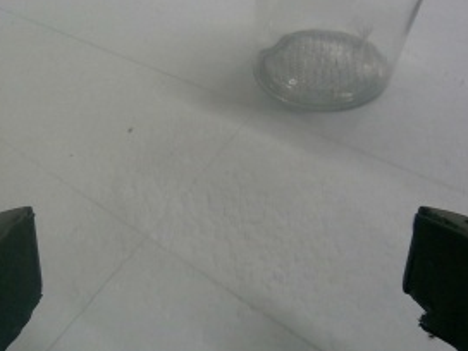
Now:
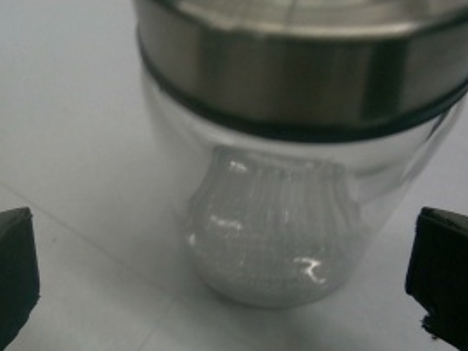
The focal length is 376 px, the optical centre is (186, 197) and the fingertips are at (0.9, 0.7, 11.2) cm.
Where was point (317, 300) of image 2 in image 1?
[357, 106]
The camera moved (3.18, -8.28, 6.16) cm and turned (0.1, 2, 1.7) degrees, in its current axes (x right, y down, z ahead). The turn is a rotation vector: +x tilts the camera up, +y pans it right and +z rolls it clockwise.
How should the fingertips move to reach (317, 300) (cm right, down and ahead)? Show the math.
In image 1: (357, 106)
Lens distortion: small
Corrected for the turn = (357, 106) rotated by (-0.1, -2, -1.7) degrees = (339, 103)
Parallax in y = 103 − 300 = -197 px
Pixels from centre = 103 − 197 = -94 px
Depth = (focal length × move down − pixels from centre × move ahead) ÷ parallax = (376 × (-8.28) − (-94) × 6.16) ÷ (-197) = (-3113.28 − (-579.04)) ÷ (-197) = -2534.24 ÷ (-197) = 12.9 cm
Right of the camera = (x − centre x) × depth ÷ focal length = (317 − 186) × 12.9 ÷ 376 = 4.5 cm
Down from the camera = (y − centre y) × depth ÷ focal length = (300 − 197) × 12.9 ÷ 376 = 3.5 cm
Offset = (right, down, depth) − fingertips = (4.5, 3.5, 12.9) − (0.9, 0.7, 11.2) = (3.6, 2.8, 1.7) cm
Would the fingertips close on that exact spot? no
